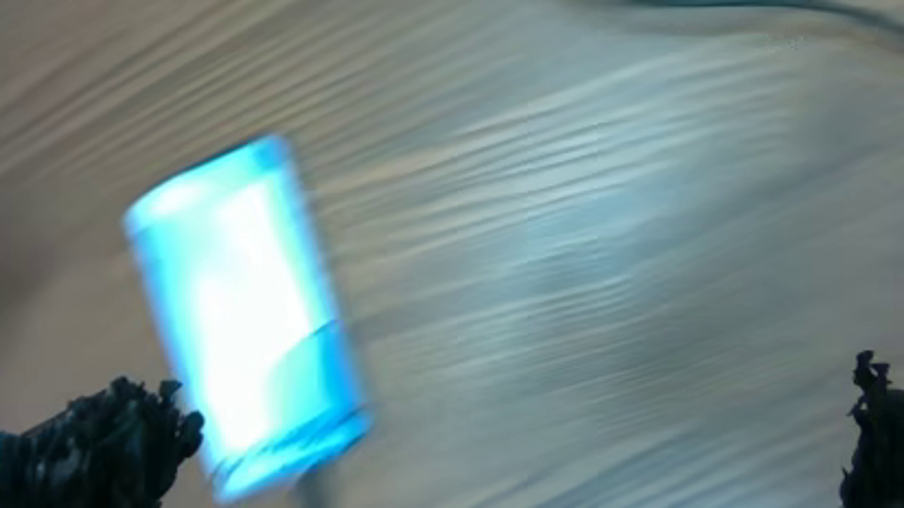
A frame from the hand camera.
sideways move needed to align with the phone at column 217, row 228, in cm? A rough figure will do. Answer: 15 centimetres left.
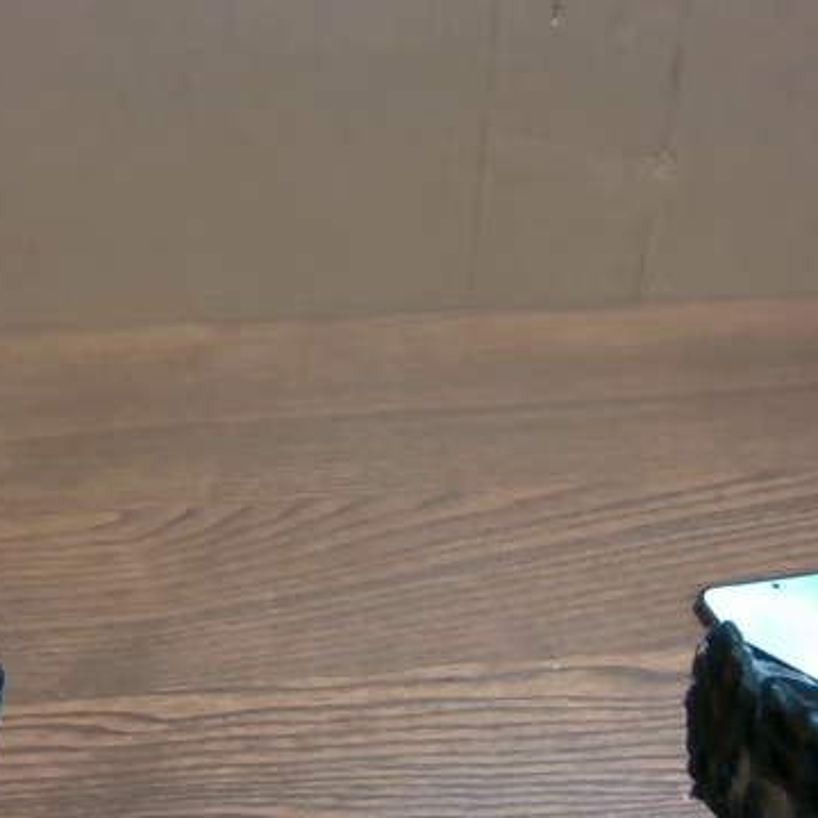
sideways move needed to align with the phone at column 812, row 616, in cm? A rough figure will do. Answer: 20 centimetres right.
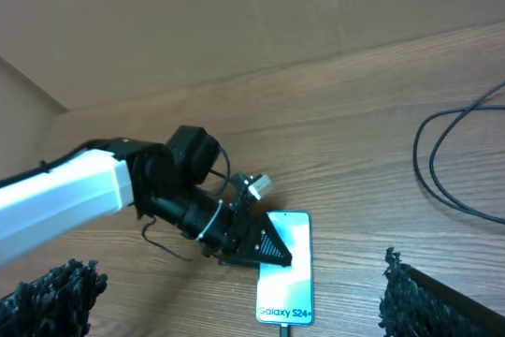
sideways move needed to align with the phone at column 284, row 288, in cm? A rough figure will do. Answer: 6 centimetres right.
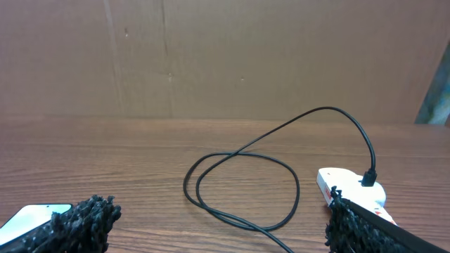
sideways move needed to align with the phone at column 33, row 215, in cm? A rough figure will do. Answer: 27 centimetres left.
